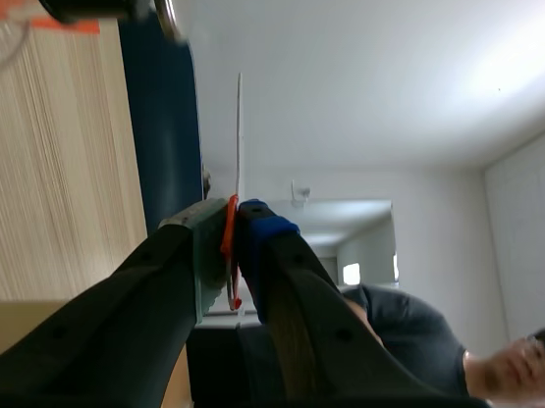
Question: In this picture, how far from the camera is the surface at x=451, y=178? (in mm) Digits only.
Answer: 2784

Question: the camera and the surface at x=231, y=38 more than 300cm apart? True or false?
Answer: False

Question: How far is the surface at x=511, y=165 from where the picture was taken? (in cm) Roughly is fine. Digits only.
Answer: 245

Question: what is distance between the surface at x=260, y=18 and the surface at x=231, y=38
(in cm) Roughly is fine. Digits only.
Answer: 15

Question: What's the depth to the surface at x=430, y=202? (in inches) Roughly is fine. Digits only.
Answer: 108

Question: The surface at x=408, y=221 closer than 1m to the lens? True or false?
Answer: False

